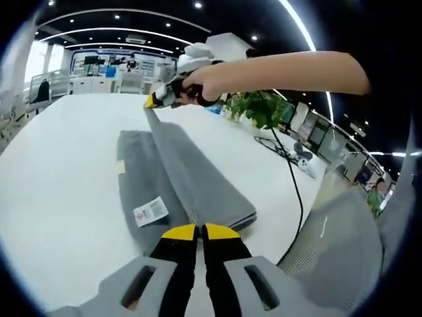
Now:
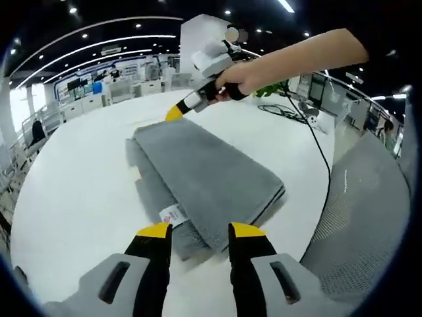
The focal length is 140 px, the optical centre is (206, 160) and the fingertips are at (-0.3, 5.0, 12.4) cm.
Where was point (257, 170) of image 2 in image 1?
[231, 191]
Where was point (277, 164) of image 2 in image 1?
[255, 194]
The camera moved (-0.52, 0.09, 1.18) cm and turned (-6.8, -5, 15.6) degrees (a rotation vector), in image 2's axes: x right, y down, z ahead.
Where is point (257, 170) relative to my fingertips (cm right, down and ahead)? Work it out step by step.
Same point in image 1: (231, 191)
Lens distortion: small
Without the rotation = (231, 191) rotated by (6.8, 5, -15.6) degrees = (248, 165)
Shift in x = 248 - 257 = -9 px, too small to triangulate
Estimated depth ≈ 23.3 cm
Right of the camera ≈ 8.9 cm
Down from the camera ≈ 1.7 cm
From the fingertips = (right, down, depth) - fingertips = (8.9, 1.7, 23.3) - (-0.3, 5.0, 12.4) = (9.2, -3.3, 10.9) cm
Would closing now pinch that exact spot? no
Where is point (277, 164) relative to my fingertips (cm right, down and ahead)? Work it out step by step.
Same point in image 1: (255, 194)
Lens distortion: small
Without the rotation = (255, 194) rotated by (6.8, 5, -15.6) degrees = (273, 162)
Shift in x = 273 - 277 = -4 px, too small to triangulate
Estimated depth ≈ 28.3 cm
Right of the camera ≈ 15.9 cm
Down from the camera ≈ 0.9 cm
From the fingertips = (right, down, depth) - fingertips = (15.9, 0.9, 28.3) - (-0.3, 5.0, 12.4) = (16.2, -4.1, 15.9) cm
Would closing now pinch that exact spot? no
